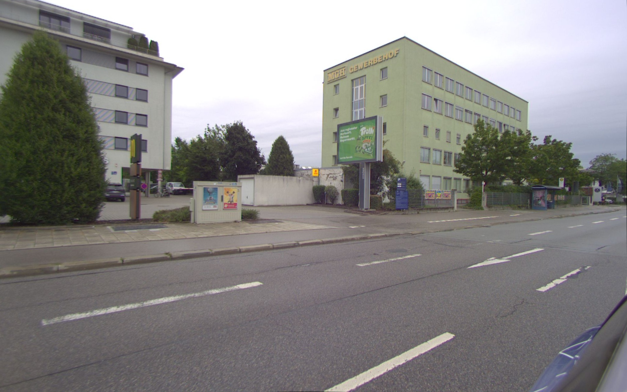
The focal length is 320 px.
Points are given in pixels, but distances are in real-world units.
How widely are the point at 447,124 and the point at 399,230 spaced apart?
1373 inches

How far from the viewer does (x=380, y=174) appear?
24.3 metres

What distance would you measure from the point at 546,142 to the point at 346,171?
104 ft

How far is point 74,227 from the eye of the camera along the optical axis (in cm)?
1033

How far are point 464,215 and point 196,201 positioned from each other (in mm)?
18119

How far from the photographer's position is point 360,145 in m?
21.6

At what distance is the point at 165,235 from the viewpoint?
9.87 m

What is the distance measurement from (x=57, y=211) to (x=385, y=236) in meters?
11.2

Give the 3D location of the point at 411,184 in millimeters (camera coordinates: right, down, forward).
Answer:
(7172, -528, 22645)

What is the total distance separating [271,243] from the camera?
31.3 ft

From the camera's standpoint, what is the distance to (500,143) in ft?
99.8

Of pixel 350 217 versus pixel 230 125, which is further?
pixel 230 125

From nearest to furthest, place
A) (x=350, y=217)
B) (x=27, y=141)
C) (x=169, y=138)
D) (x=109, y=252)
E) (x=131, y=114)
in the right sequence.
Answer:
(x=109, y=252) < (x=27, y=141) < (x=350, y=217) < (x=131, y=114) < (x=169, y=138)

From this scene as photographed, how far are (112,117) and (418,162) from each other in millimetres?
34837

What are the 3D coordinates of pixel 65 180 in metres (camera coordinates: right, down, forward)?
(-7.70, -0.37, 10.22)

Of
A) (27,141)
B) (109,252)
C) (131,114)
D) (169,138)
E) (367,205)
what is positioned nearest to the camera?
(109,252)

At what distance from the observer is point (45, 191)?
10.00m

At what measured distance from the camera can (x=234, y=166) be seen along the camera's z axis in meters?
35.5

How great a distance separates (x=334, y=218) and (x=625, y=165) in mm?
82661

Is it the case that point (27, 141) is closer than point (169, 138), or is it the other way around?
point (27, 141)

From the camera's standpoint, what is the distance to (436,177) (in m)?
42.3

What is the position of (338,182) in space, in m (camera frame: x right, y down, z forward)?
(2.41, -0.82, 27.12)

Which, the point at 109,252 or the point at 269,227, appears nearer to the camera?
the point at 109,252
